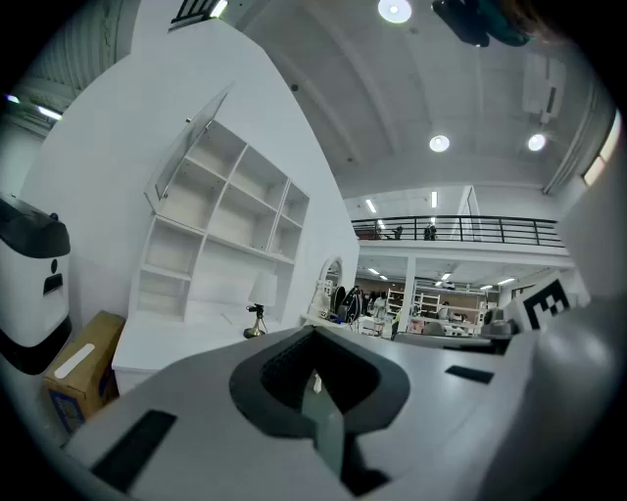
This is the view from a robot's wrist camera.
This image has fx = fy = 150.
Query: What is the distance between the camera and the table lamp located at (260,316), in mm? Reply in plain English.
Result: The table lamp located at (260,316) has a depth from the camera of 816 millimeters.
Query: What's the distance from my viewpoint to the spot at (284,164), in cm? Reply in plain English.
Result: Measured from the camera, the spot at (284,164) is 143 centimeters away.
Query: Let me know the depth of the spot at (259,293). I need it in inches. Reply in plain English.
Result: The spot at (259,293) sits 31 inches from the camera.
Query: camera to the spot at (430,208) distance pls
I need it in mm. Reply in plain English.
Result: Along the camera's viewing axis, the spot at (430,208) is 5564 millimeters out.
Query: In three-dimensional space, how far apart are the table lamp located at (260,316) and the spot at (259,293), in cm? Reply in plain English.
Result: A string stretched from the table lamp located at (260,316) to the spot at (259,293) would measure 16 centimeters.
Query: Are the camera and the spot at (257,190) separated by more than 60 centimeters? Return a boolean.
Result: True
